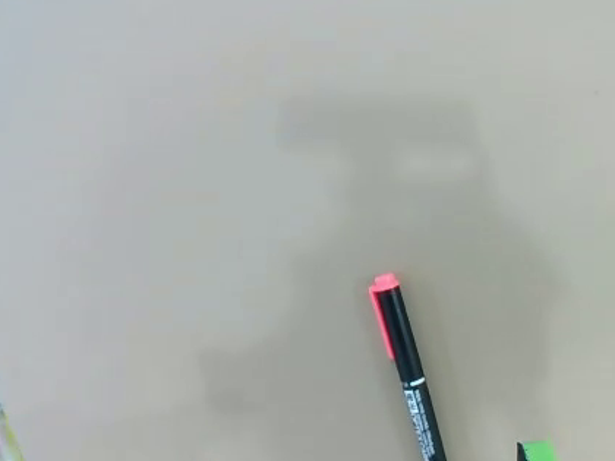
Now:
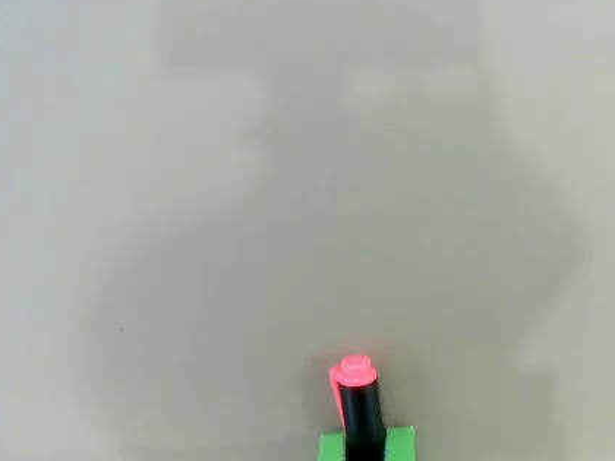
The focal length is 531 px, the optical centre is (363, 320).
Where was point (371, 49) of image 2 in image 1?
[392, 92]
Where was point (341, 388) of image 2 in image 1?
[377, 295]
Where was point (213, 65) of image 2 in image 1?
[303, 102]
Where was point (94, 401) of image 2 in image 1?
[212, 315]
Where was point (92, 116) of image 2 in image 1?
[229, 130]
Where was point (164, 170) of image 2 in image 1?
[273, 162]
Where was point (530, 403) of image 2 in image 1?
[506, 313]
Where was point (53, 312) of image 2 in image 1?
[192, 252]
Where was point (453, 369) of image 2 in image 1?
[450, 287]
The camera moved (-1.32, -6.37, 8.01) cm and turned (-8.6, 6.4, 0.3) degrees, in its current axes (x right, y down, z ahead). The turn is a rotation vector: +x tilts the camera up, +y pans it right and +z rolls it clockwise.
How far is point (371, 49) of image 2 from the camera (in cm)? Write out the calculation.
In image 1: (392, 92)
Lens distortion: too large to triangulate
Depth ≈ 11.8 cm
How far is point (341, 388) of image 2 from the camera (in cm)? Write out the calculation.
In image 1: (377, 295)
Lens distortion: small
Without the rotation = (377, 295) rotated by (8.6, -6.4, -0.3) degrees = (317, 214)
Disparity in y = 214 - 388 = -174 px
Pixels from centre = 214 - 320 = -106 px
Depth = (focal length * move down - pixels from centre * move ahead) / disparity = (531 * (-6.37) - (-106) * 8.01) / (-174) = (-3382.47 - (-849.06)) / (-174) = -2533.41 / (-174) = 14.6 cm
